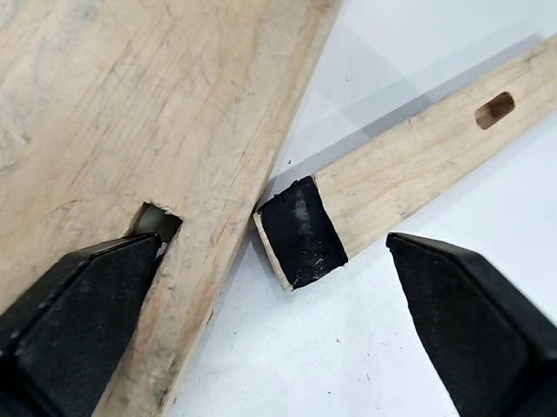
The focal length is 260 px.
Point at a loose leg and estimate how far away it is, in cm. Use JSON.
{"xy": [300, 230], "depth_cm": 10.0}
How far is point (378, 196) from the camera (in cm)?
10.3
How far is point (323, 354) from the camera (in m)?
0.115
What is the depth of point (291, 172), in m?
0.120
